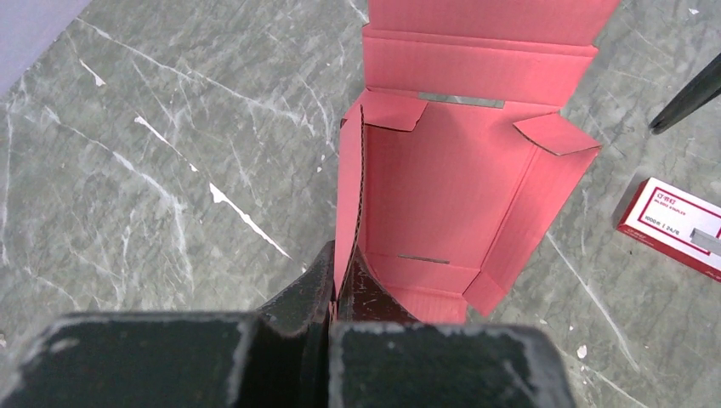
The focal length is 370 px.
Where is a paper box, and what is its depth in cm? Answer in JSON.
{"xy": [459, 173], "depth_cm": 16.6}
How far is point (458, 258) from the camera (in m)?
0.207
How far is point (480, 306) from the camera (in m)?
0.218
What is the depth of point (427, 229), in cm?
19.6
